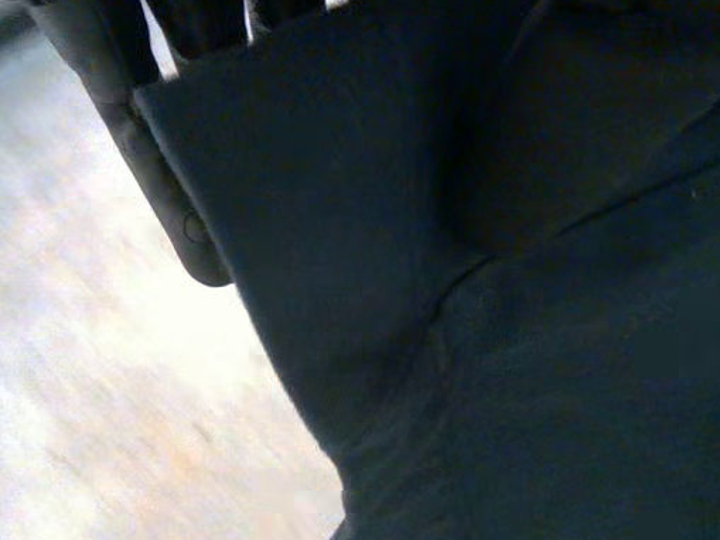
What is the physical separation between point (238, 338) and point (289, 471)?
0.579 feet

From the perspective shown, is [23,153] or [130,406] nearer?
[130,406]

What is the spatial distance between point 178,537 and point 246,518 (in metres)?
0.07

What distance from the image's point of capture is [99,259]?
2.598 feet

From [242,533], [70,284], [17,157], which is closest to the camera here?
[242,533]

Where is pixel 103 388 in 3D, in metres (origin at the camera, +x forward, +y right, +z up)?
(0.672, -0.310, -0.143)

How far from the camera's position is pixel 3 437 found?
66.4 cm

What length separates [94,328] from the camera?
0.73 meters

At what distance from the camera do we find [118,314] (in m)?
0.73

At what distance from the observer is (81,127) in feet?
3.20

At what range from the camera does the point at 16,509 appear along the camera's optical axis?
2.005 feet

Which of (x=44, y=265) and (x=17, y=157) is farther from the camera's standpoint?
(x=17, y=157)

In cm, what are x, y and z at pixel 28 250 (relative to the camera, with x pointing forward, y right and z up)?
(83.1, -49.7, 2.9)

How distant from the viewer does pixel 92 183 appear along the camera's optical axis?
2.910 ft

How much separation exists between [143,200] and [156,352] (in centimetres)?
27.0

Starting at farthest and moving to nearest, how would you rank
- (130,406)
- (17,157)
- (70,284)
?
(17,157) → (70,284) → (130,406)

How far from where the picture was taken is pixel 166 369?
66.9cm

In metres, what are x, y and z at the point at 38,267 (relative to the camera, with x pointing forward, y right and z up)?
(0.806, -0.467, 0.003)

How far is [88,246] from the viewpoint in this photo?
80.9 centimetres

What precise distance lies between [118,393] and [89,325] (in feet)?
0.39

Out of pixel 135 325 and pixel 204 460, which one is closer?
pixel 204 460

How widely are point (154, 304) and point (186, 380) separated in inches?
5.06

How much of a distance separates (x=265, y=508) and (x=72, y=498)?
22.5cm
